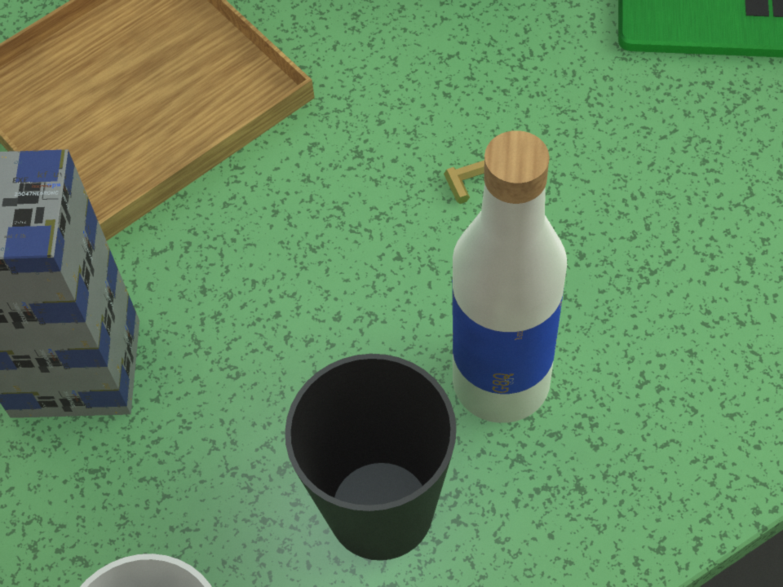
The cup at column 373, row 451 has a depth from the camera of 0.782 metres.
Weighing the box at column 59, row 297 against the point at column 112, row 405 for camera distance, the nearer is the box at column 59, row 297.
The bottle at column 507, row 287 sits 0.679 metres from the camera.
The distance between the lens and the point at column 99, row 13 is 0.982 metres.
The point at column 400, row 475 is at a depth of 0.789 metres.
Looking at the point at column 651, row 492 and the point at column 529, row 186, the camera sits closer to the point at column 529, row 186.
